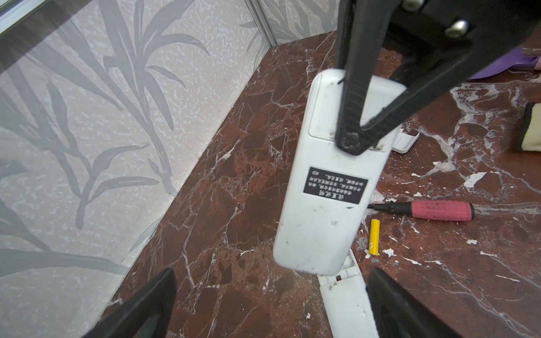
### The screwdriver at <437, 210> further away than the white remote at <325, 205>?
Yes

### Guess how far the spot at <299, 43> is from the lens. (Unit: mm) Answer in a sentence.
The camera sees the spot at <299, 43> at a depth of 616 mm.

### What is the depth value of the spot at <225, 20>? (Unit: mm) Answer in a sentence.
In this image, the depth of the spot at <225, 20> is roughly 602 mm.

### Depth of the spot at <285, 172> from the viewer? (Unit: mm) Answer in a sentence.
The z-distance from the camera to the spot at <285, 172> is 386 mm.

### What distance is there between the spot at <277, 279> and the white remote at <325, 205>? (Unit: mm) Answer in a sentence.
The real-world distance between the spot at <277, 279> and the white remote at <325, 205> is approximately 213 mm.

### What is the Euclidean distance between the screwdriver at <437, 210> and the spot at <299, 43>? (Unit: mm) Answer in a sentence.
The direct distance between the screwdriver at <437, 210> and the spot at <299, 43> works out to 580 mm.

